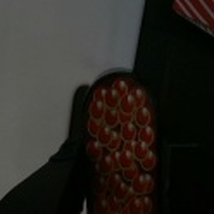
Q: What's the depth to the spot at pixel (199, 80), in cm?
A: Depth: 22.1 centimetres.
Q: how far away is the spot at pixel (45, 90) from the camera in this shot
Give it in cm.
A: 24.9 centimetres from the camera.
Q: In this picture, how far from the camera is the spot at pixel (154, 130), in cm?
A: Roughly 12.4 centimetres.
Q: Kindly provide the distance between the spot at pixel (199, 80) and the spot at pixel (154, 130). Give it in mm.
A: Roughly 113 millimetres.
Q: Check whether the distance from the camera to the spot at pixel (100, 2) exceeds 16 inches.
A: No
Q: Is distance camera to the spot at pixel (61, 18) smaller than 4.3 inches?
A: No
